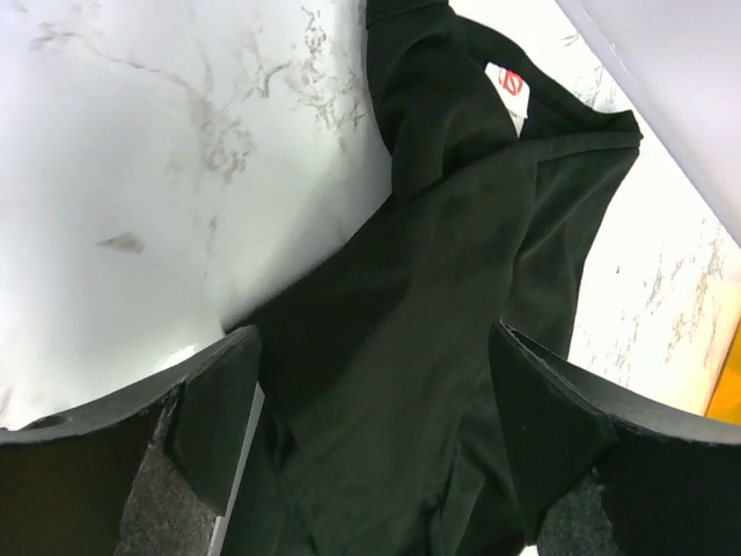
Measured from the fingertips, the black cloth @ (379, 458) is 7.6 centimeters away.
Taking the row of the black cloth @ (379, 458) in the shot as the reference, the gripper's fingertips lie above it.
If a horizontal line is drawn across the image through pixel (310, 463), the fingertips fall above it.
